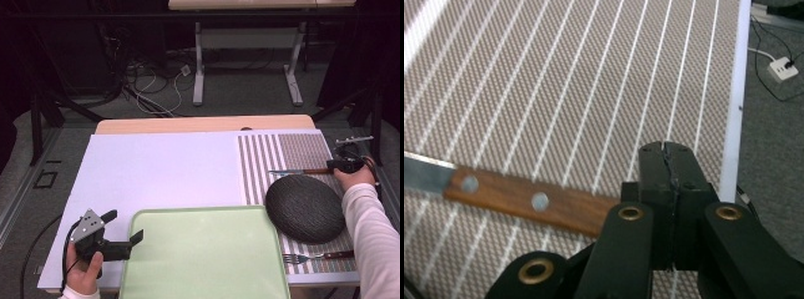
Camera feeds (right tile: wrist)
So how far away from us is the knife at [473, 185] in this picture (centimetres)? It's roughly 12.1 cm from the lens.
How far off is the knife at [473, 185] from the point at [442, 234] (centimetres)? Straight line: 2.1 cm.
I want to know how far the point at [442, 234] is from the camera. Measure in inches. Roughly 4.7 in.
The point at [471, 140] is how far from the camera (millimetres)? Roughly 134 mm.
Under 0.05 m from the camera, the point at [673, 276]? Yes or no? No
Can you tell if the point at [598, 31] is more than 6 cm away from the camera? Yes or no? Yes
